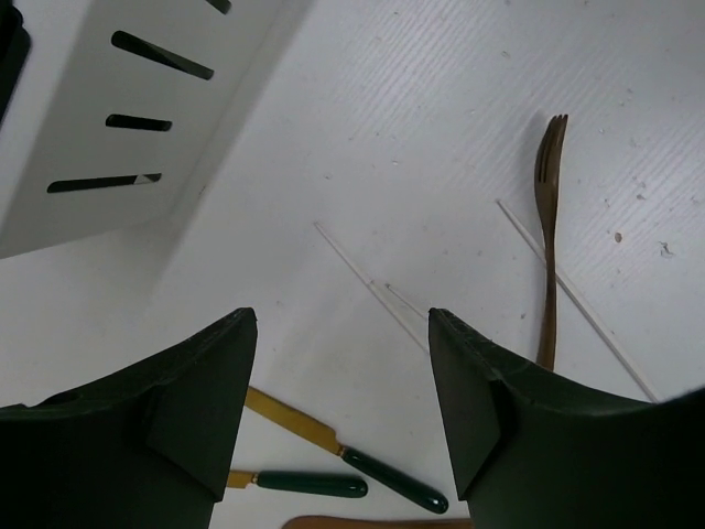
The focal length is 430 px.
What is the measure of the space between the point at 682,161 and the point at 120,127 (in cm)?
28.2

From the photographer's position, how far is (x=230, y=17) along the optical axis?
0.658 feet

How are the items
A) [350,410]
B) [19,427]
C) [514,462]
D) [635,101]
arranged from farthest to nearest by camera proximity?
[350,410] > [635,101] > [514,462] > [19,427]

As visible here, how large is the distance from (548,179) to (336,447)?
0.733 feet

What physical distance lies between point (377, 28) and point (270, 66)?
65 mm

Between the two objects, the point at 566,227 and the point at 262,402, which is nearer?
the point at 566,227

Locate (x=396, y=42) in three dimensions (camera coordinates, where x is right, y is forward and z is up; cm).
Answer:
(2.2, 23.7, 12.6)

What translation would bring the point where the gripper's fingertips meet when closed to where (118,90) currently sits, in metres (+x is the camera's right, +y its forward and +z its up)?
(-0.086, 0.015, 0.085)

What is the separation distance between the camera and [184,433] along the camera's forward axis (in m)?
0.090

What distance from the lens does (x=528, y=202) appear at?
0.248 meters

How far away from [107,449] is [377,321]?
223 mm

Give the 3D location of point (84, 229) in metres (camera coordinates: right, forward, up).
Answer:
(-0.127, 0.200, 0.019)

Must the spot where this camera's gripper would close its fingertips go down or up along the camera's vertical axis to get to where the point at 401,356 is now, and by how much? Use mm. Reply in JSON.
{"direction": "down", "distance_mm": 40}

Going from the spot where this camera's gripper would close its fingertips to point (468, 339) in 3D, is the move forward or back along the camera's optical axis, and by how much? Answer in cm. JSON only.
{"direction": "back", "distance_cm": 4.0}

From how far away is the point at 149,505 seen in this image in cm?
7.7

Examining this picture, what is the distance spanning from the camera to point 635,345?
26.1 cm

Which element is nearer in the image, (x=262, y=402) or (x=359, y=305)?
(x=359, y=305)

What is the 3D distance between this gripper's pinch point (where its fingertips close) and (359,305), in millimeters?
130

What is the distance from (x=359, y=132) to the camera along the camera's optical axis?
252 millimetres

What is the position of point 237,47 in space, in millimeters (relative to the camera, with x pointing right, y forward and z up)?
(-62, 224, 117)

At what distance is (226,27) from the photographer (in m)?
0.203

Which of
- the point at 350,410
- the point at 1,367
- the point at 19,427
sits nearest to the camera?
the point at 19,427

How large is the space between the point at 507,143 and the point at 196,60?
16.7 cm

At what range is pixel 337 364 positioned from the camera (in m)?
0.291

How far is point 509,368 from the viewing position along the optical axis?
0.090m

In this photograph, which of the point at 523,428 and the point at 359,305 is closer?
the point at 523,428

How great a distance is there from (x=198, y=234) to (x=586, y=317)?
250mm
